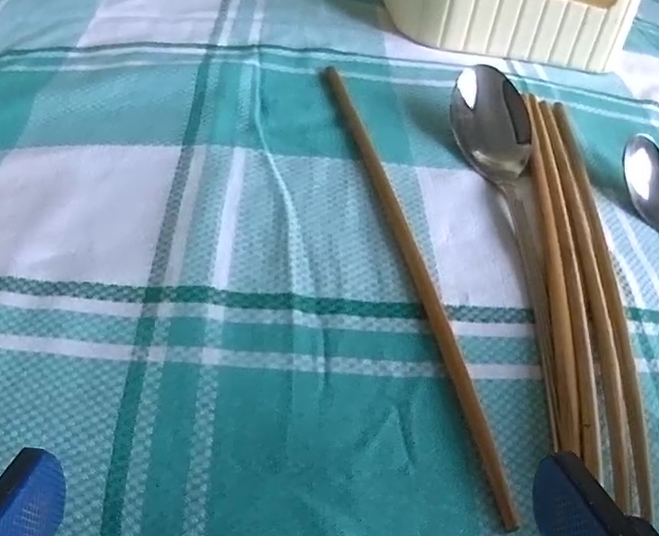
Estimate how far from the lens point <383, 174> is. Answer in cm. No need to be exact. 23 cm
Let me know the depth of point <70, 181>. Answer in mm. 212 mm
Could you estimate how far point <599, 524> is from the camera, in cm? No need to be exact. 8 cm
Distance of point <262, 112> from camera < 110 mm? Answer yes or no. no
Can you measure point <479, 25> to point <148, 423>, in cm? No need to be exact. 28 cm
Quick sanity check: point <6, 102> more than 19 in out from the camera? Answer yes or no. no
